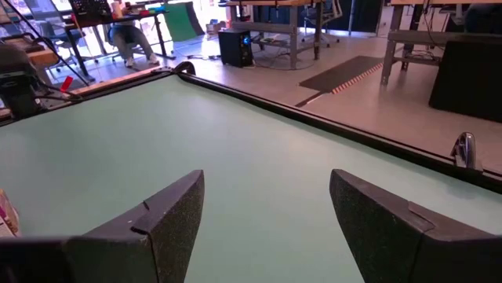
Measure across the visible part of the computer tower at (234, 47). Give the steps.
Physical size ≈ 40.7 cm
Edges: (220, 49), (250, 46)
Size in pixels = √((250 − 220)² + (49 − 46)²) = 30 px
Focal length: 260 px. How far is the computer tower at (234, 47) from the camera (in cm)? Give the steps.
Distance from the camera = focal length × physical size / size in pixels = 260 × 40.7 / 30 = 352.7 cm
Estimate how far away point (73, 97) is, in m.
0.689
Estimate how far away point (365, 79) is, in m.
2.611
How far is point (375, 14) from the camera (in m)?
3.855
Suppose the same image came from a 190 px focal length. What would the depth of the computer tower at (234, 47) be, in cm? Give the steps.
Distance from the camera = focal length × physical size / size in pixels = 190 × 40.7 / 30 = 257.8 cm
